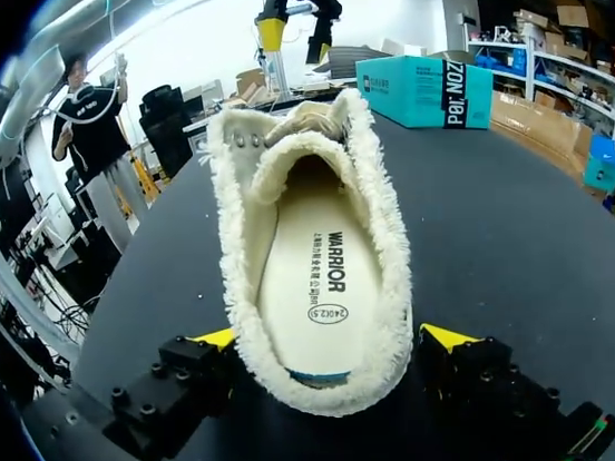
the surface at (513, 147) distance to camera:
29.8 cm
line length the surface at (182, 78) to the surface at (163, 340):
353.5 cm
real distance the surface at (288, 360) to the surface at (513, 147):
50.2 cm
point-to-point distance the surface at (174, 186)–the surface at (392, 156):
35.3 cm
